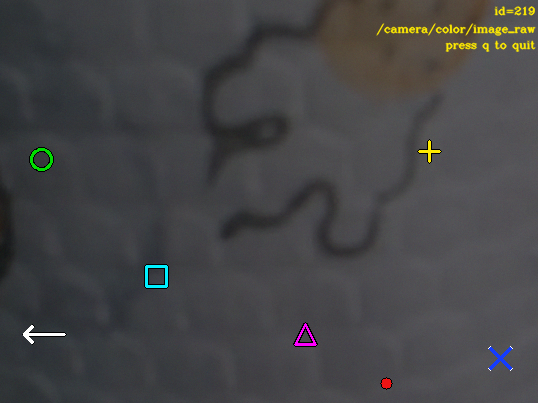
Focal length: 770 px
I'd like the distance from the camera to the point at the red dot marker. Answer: I'd say 2.5 inches.
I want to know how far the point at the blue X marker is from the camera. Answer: I'd say 2.6 inches.
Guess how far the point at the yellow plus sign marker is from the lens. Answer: Maybe 2.4 inches.
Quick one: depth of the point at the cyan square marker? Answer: I'd estimate 2.4 inches.
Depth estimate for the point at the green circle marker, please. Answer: It's 2.4 inches away.
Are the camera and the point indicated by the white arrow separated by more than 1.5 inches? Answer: yes
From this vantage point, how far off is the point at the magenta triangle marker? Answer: Somewhere near 2.4 inches.
